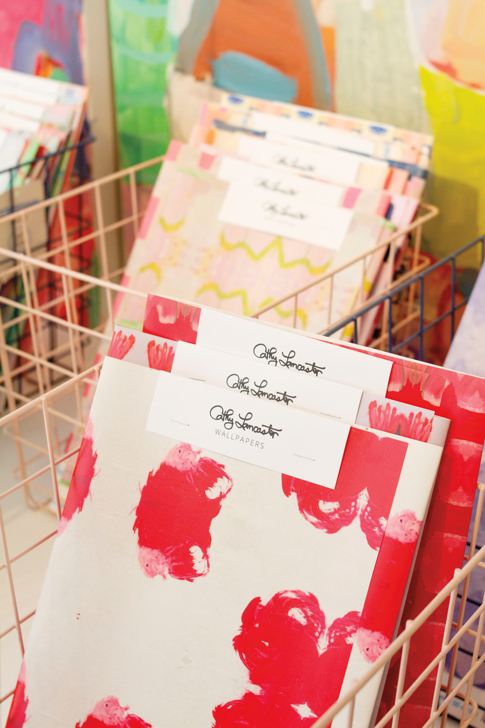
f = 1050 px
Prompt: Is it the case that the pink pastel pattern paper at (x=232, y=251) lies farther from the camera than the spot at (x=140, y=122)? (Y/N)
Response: N.

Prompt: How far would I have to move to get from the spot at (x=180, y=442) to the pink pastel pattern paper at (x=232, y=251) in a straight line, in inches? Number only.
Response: 15.0

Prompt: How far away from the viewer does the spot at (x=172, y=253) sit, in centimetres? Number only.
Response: 105.3

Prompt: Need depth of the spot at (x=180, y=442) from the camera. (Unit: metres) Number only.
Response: 0.677

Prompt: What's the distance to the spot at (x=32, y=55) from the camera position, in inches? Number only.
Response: 51.4

